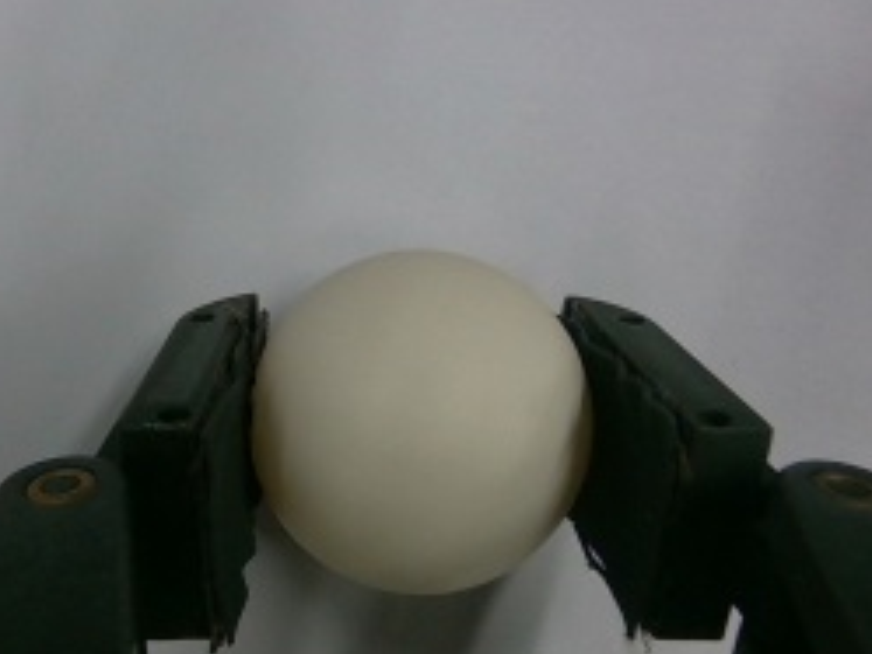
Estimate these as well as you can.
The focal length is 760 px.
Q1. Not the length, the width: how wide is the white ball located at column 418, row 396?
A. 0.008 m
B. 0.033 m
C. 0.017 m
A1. B

